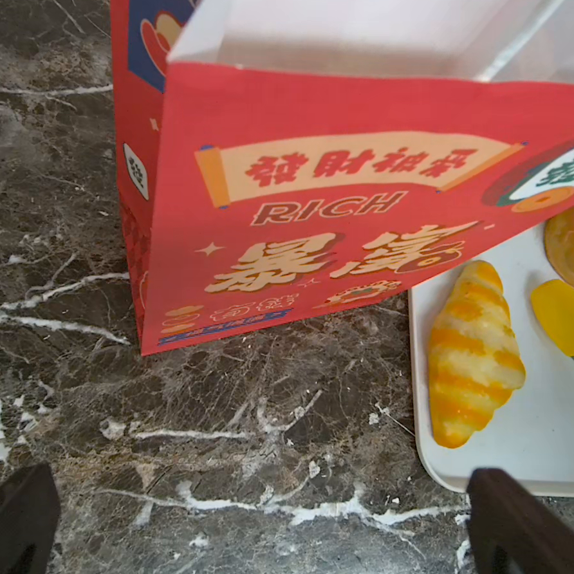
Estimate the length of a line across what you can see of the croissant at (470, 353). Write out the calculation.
True span ≈ 7.2 cm
Edge pixels: (428, 356), (518, 351)
Span in pixels = √((518 - 428)² + (356 - 351)²) = 90 px
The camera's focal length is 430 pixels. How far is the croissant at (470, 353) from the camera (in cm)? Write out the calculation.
Distance from the camera = focal length · true span / span in pixels = 430 · 7.2 / 90 = 34.4 cm
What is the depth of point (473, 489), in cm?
9.3
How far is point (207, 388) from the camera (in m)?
0.324
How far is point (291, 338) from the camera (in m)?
0.355
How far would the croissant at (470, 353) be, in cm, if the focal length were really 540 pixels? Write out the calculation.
Distance from the camera = focal length · true span / span in pixels = 540 · 7.2 / 90 = 43.2 cm
